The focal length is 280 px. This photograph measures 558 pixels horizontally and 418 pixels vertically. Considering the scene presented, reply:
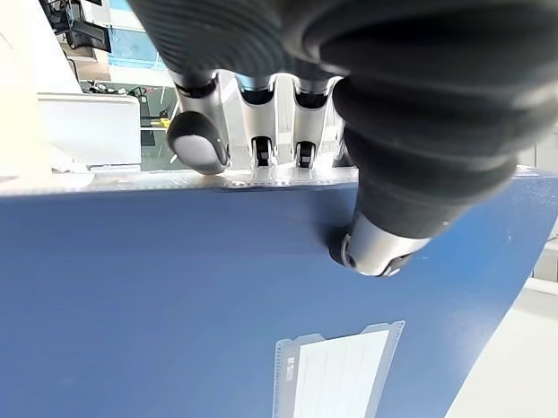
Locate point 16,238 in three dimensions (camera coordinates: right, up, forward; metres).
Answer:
(-0.093, -0.011, 0.102)

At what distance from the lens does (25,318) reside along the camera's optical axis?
0.115 m

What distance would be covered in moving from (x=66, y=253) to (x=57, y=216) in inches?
0.61

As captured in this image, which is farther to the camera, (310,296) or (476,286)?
(476,286)

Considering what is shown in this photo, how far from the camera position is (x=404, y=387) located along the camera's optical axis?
0.207 meters

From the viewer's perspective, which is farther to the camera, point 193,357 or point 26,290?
point 193,357

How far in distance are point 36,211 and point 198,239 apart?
0.180 feet

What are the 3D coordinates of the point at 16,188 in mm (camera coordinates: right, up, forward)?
(-89, 7, 99)

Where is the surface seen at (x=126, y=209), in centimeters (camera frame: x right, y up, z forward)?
(-5.7, 0.0, 10.7)

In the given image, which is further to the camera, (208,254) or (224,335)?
(224,335)

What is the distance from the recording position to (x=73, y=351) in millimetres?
126

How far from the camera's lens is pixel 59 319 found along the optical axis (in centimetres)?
11.9

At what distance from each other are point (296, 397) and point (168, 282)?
121mm

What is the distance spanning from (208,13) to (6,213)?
0.094 meters

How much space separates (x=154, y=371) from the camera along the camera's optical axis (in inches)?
5.58

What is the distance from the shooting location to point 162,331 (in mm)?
134

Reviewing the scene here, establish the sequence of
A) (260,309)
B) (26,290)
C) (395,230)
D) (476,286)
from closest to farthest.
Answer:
1. (395,230)
2. (26,290)
3. (260,309)
4. (476,286)

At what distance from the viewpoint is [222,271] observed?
12.8 cm

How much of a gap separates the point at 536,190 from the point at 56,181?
0.224 m

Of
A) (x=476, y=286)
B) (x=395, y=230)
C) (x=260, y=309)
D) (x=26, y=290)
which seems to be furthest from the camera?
(x=476, y=286)

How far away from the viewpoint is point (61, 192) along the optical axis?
0.330 ft

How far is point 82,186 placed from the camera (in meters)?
0.103

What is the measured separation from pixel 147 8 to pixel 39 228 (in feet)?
0.281
